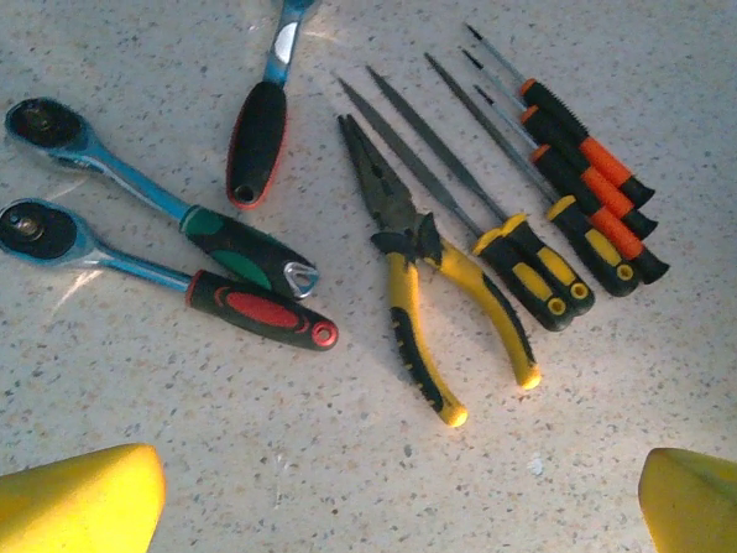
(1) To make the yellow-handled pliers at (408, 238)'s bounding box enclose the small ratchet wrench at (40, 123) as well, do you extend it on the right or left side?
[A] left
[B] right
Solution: A
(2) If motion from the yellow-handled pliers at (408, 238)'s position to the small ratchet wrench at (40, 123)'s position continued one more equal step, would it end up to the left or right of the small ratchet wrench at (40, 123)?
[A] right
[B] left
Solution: B
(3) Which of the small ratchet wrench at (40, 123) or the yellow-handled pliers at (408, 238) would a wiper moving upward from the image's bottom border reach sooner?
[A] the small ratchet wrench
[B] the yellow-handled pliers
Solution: B
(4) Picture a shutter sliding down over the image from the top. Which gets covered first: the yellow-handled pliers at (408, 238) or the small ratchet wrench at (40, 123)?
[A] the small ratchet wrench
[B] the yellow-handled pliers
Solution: A
